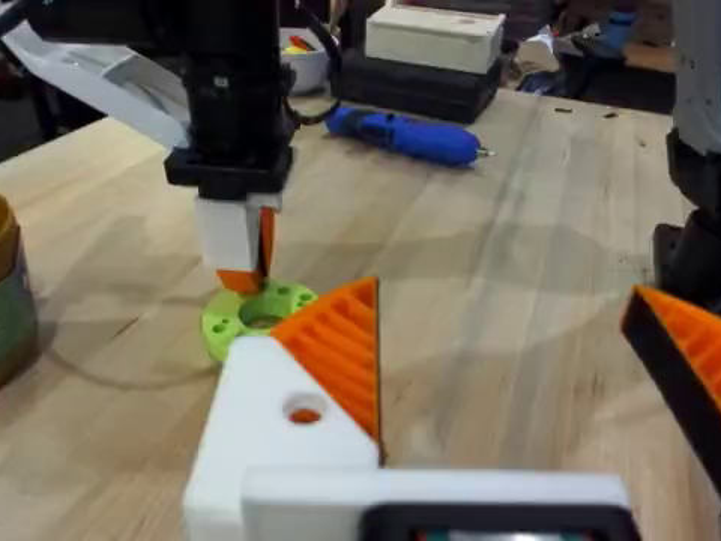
Q1. Checking: how far is the screwdriver at x=401, y=136 from my camera right now, in cm? Digits only.
A1. 66.9

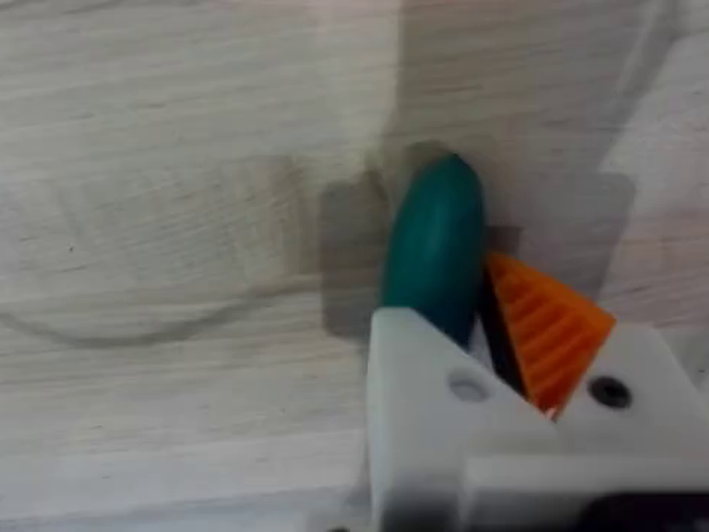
Q2. Checking: how far is the vegetable at x=435, y=253 from my camera right now, in cm? Digits only.
A2. 17.9

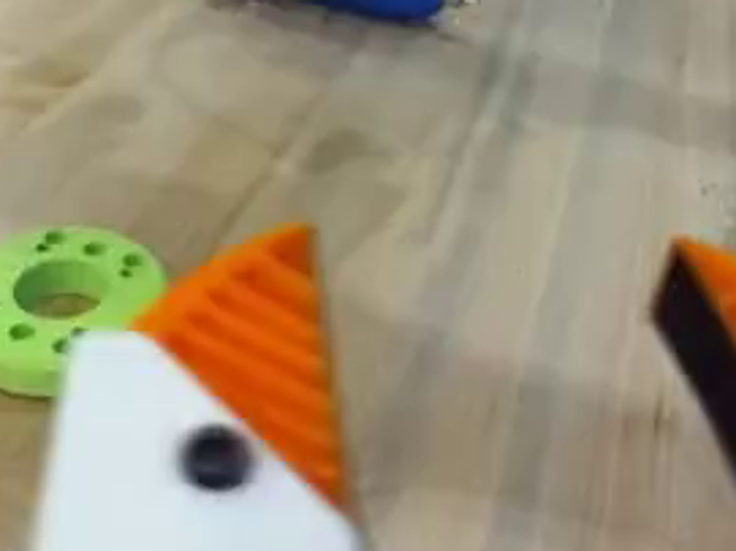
Q3. Checking: how far is pixel x=528, y=427 from my camera right now, in cm? Digits only.
A3. 39.4

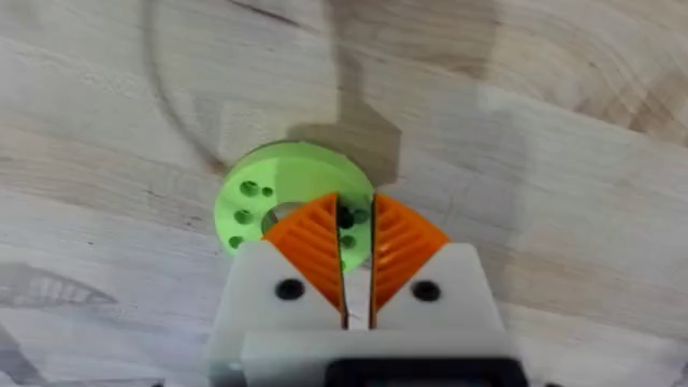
Q4. Checking: how far is pixel x=274, y=56 from my camera right now, in cm? Digits only.
A4. 18.1

